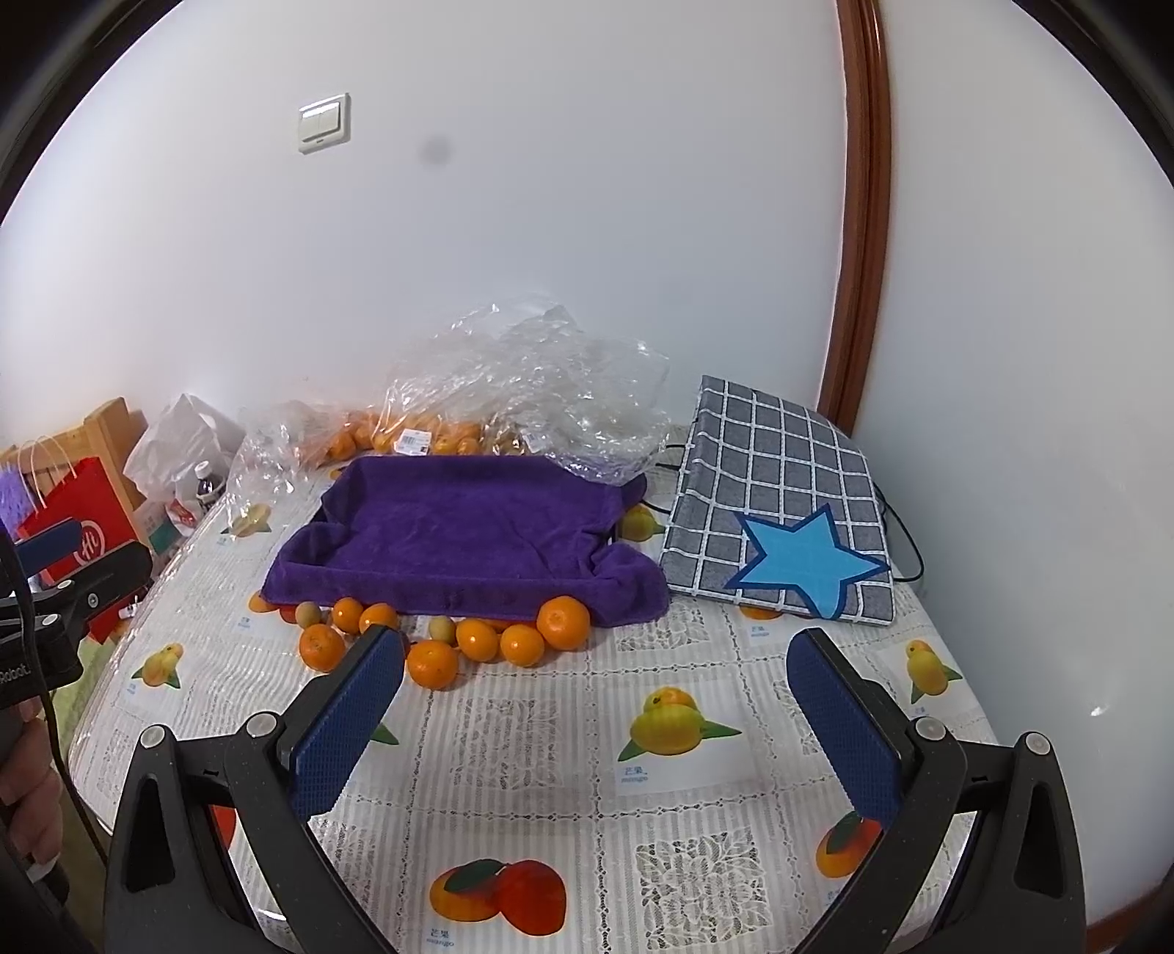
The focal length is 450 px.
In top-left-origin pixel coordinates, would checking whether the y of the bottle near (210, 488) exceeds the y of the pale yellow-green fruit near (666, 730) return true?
No
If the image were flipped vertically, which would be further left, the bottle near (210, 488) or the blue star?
The bottle
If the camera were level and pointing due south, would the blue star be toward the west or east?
West
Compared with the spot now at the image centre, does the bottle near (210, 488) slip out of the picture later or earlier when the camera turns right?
Earlier
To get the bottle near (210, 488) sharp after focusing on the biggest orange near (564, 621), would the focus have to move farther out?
Yes
